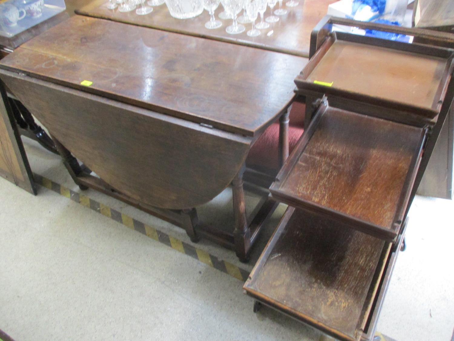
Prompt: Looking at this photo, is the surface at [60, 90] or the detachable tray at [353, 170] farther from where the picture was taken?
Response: The surface at [60, 90].

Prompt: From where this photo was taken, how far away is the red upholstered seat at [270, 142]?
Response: 2.30 m.

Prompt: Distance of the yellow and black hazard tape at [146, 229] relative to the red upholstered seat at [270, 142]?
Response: 0.71 m.

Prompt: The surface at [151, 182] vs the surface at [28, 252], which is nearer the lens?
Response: The surface at [151, 182].

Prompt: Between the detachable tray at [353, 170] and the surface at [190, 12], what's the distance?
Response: 1.10 m.

